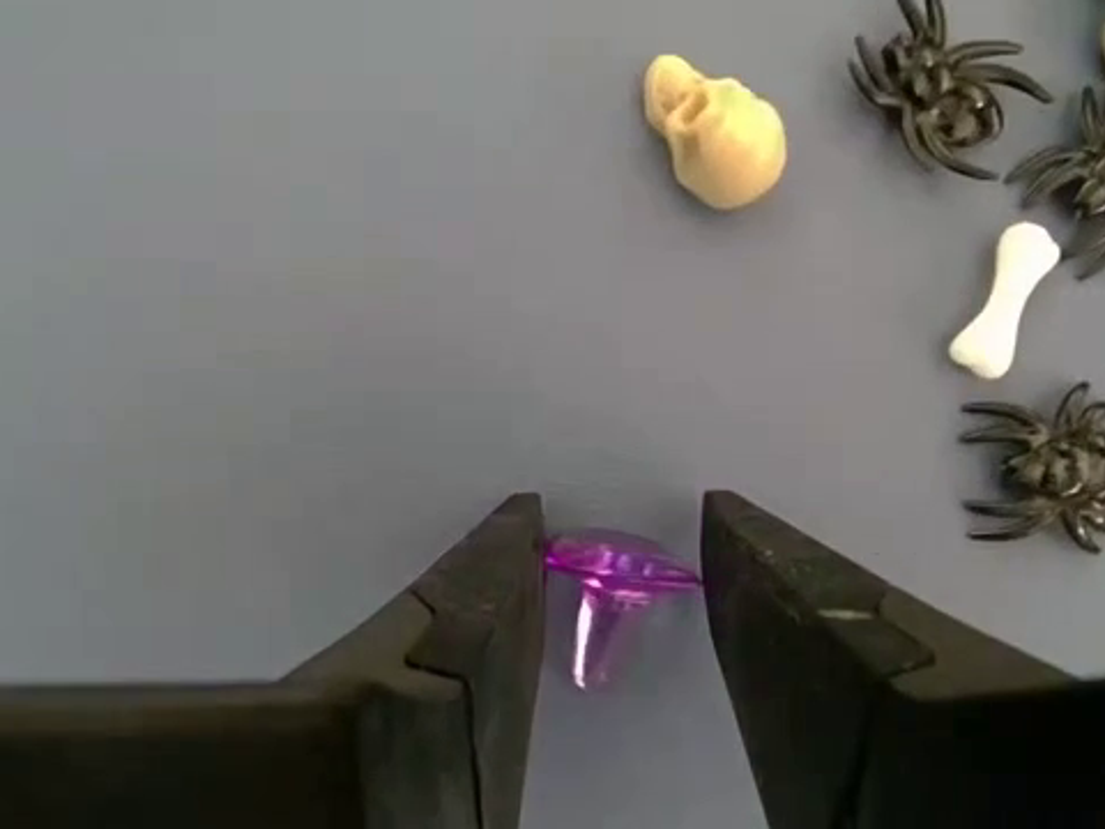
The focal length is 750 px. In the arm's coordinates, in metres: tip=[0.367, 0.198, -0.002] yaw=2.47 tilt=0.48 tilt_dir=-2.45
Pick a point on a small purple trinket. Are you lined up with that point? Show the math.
Small purple trinket: pixel (604, 586)
Spot straight below the gripper: (618, 538)
Error right in the picture: about -0.002 m
Error up in the picture: about -0.007 m
Picture right, in the arm's axes = (cos(yaw), sin(yaw)) = (cos(2.47), sin(2.47)) = (-0.783, 0.622)
Picture up, in the arm's axes = (-sin(yaw), cos(yaw)) = (-0.622, -0.783)
Move = error right * picture right + error up * picture up = -0.002 * (-0.783, 0.622) + (-0.007) * (-0.622, -0.783) = (0.006, 0.004) m
Target = tip + move = (0.367, 0.198) + (0.006, 0.004) = (0.373, 0.202) m
Distance to move = sqrt(0.006^2 + 0.004^2) = 0.007 m
Lined up (within 0.02 m)? 0.007 < 0.02, so yes
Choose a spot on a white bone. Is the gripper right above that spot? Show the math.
White bone: pixel (1004, 300)
Spot straight below the gripper: (618, 538)
Error right in the picture: about 0.062 m
Error up in the picture: about 0.036 m
Picture right, in the arm's axes = (cos(yaw), sin(yaw)) = (cos(2.47), sin(2.47)) = (-0.783, 0.622)
Picture up, in the arm's axes = (-sin(yaw), cos(yaw)) = (-0.622, -0.783)
Move = error right * picture right + error up * picture up = 0.062 * (-0.783, 0.622) + 0.036 * (-0.622, -0.783) = (-0.071, 0.010) m
Target = tip + move = (0.367, 0.198) + (-0.071, 0.010) = (0.296, 0.208) m
Distance to move = sqrt((-0.071)^2 + 0.010^2) = 0.072 m
Lined up (within 0.02 m)? 0.072 >= 0.02, so no
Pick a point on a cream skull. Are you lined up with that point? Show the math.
Cream skull: pixel (717, 132)
Spot straight below the gripper: (618, 538)
Error right in the picture: about 0.012 m
Error up in the picture: about 0.056 m
Picture right, in the arm's axes = (cos(yaw), sin(yaw)) = (cos(2.47), sin(2.47)) = (-0.783, 0.622)
Picture up, in the arm's axes = (-sin(yaw), cos(yaw)) = (-0.622, -0.783)
Move = error right * picture right + error up * picture up = 0.012 * (-0.783, 0.622) + 0.056 * (-0.622, -0.783) = (-0.044, -0.036) m
Target = tip + move = (0.367, 0.198) + (-0.044, -0.036) = (0.323, 0.162) m
Distance to move = sqrt((-0.044)^2 + (-0.036)^2) = 0.057 m
Lined up (within 0.02 m)? 0.057 >= 0.02, so no
